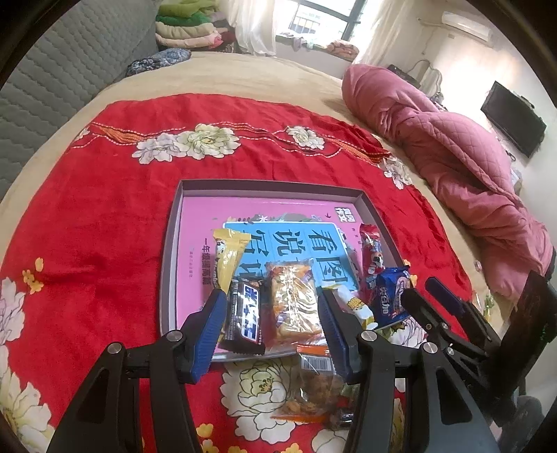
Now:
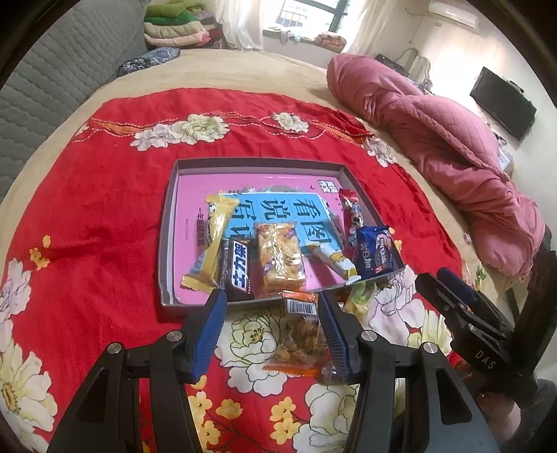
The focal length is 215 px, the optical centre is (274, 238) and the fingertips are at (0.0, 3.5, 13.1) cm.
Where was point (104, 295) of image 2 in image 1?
[101, 335]
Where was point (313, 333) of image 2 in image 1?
[327, 388]
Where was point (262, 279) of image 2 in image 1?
[275, 331]
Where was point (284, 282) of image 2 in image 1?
[299, 334]
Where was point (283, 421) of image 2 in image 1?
out of view
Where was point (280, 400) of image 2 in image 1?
[287, 447]
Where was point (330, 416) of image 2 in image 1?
out of view
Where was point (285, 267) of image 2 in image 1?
[300, 317]
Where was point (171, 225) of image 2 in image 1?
[173, 257]
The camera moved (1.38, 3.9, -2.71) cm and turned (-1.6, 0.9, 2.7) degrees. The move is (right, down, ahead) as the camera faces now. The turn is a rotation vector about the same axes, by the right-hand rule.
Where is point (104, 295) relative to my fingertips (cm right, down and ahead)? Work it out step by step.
Same point in image 1: (101, 335)
Lens distortion: too large to triangulate
Estimated depth ≈ 17.8 cm
Right of the camera ≈ -18.8 cm
Down from the camera ≈ 6.3 cm
From the fingertips = (right, down, depth) - fingertips = (-18.8, 6.3, 17.8) - (0.0, 3.5, 13.1) = (-18.8, 2.8, 4.7) cm
Would closing now pinch that exact spot? no
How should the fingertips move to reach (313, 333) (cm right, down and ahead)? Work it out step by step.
Same point in image 1: (327, 388)
Lens distortion: too large to triangulate
Estimated depth ≈ 18.5 cm
Right of the camera ≈ 3.7 cm
Down from the camera ≈ 8.8 cm
From the fingertips = (right, down, depth) - fingertips = (3.7, 8.8, 18.5) - (0.0, 3.5, 13.1) = (3.7, 5.3, 5.4) cm
Would closing now pinch that exact spot? no
